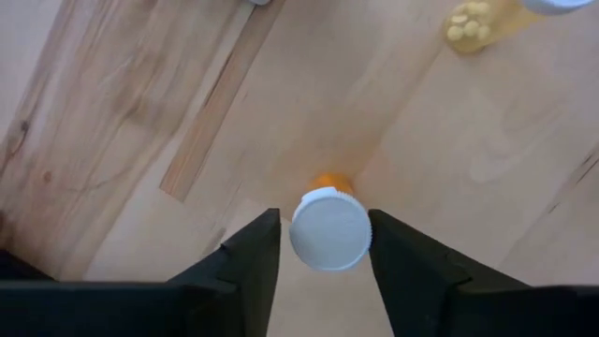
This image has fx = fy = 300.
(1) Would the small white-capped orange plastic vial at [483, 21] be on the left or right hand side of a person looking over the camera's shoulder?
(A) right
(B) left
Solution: A
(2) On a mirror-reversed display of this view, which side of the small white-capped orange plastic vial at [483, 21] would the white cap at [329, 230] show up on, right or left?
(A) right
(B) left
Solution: A
